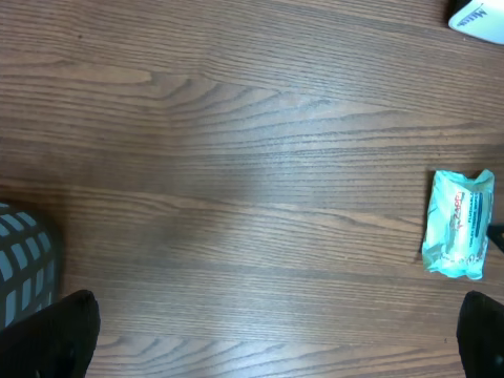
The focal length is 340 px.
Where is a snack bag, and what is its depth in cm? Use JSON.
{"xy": [462, 195], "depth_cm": 38.4}
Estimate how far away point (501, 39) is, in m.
0.371
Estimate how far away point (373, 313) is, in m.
0.409
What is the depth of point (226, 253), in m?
0.376
